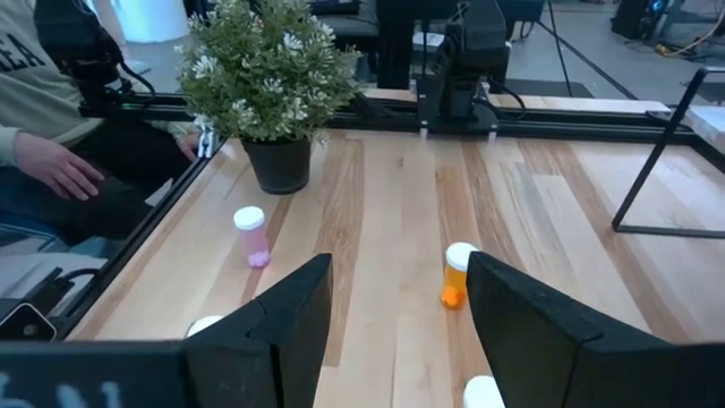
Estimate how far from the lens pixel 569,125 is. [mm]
589 mm
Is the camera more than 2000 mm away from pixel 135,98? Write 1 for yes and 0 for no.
0
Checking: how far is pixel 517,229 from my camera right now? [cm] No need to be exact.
41 cm
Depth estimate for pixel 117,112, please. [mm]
627 mm
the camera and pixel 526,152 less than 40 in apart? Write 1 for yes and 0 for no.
1
